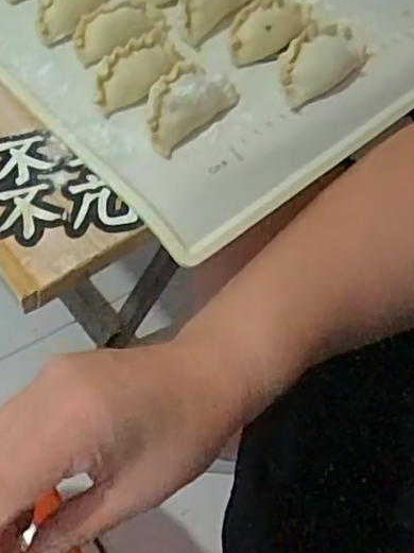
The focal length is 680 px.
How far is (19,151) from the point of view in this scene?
1.140 feet

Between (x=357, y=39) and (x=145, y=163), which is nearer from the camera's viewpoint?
(x=145, y=163)

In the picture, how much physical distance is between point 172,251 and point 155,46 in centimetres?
12.2

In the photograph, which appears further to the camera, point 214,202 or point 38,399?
point 214,202

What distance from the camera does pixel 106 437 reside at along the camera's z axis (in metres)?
0.251

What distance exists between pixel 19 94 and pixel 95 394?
0.191 meters

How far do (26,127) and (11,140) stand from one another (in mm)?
12

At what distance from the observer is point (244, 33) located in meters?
0.387

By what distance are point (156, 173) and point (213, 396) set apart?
121mm

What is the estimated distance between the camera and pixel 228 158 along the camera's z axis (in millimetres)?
354

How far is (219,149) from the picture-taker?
1.170ft

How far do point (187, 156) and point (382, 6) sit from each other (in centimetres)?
17.3

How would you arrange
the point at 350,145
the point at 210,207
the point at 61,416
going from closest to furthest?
the point at 61,416
the point at 210,207
the point at 350,145

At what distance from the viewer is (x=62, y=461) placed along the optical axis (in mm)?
242

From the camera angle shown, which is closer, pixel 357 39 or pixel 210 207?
pixel 210 207

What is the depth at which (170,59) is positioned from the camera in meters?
0.381

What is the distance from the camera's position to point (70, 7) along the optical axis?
391mm

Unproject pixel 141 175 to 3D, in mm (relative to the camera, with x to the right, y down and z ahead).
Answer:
(-34, -51, 344)

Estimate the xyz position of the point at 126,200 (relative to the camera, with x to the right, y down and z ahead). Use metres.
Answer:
(-0.040, -0.038, 0.336)

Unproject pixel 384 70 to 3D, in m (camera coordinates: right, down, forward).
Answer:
(0.100, -0.118, 0.405)

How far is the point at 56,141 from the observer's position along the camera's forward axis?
1.152ft

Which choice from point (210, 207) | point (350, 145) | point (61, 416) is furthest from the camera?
point (350, 145)

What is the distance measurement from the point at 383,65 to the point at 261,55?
0.071 metres
